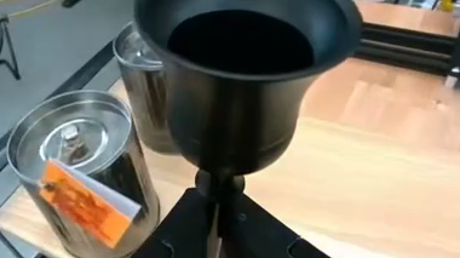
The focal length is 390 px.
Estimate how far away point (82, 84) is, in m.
2.231
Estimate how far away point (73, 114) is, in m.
0.256
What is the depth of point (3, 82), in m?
2.367
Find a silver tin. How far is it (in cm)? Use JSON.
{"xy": [75, 131], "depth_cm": 23.7}
